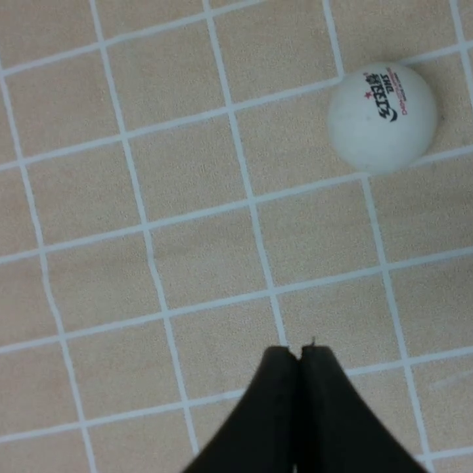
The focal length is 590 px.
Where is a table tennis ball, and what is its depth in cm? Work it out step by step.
Position in the image: (383, 110)
Endpoints: (327, 126), (436, 109)
Span in pixels = √((436 − 327)² + (126 − 109)²) = 110 px
Actual span ≈ 3.8 cm
Depth = focal length × actual span ÷ span in pixels = 590 × 3.8 ÷ 110 = 20.4 cm
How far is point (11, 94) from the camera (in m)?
0.26
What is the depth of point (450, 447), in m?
0.24
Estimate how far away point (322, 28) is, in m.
0.24
